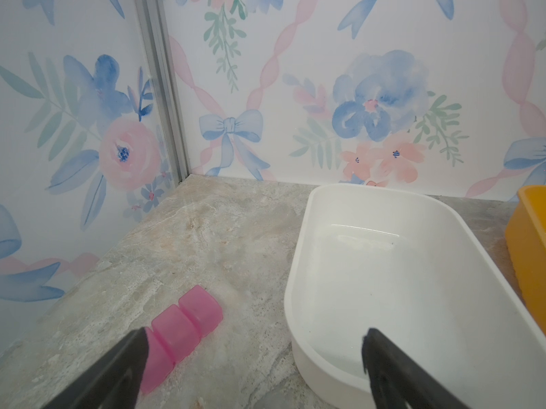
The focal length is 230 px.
**Question:** Say whether the white tub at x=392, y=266 is left of the gripper. True or false?
**Answer:** False.

**Question:** how far in front of the tool tip is the pink block at x=199, y=305, along the approach
[inches]
**Answer:** 3.9 inches.

**Question:** To grab the pink block at x=199, y=305, do I steer left or right?
**Answer:** Left.

**Question:** Still short of the white tub after the jaws advance 3.2 inches straight ahead? True or false?
**Answer:** True.

